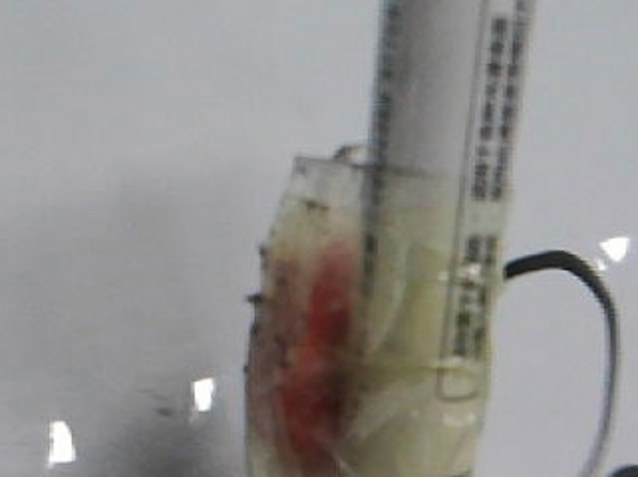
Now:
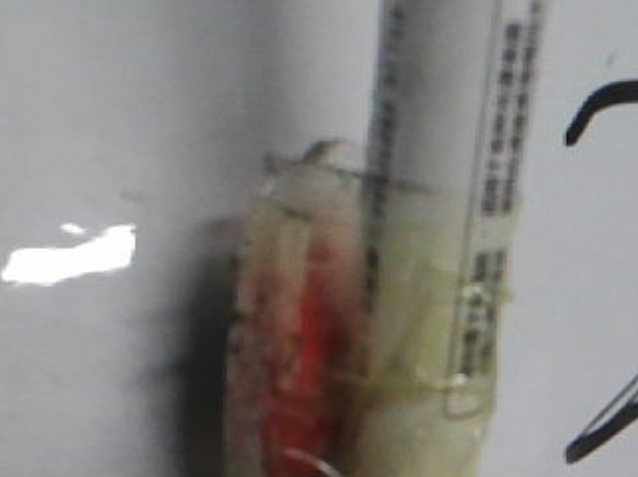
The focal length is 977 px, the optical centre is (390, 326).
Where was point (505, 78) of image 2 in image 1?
moved
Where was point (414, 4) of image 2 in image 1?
moved
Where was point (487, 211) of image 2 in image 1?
moved
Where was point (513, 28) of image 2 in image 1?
moved
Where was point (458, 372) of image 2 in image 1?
moved
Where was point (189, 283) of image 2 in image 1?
out of view
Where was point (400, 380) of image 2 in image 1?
moved
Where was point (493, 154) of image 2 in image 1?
moved
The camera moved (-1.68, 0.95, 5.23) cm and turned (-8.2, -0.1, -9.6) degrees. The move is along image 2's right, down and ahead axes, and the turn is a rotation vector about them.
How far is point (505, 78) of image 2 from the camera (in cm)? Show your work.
Match in image 1: it moved, so can't triangulate
Estimated depth ≈ 8.1 cm
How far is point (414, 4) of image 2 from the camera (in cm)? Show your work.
Match in image 1: it moved, so can't triangulate
Estimated depth ≈ 8.0 cm
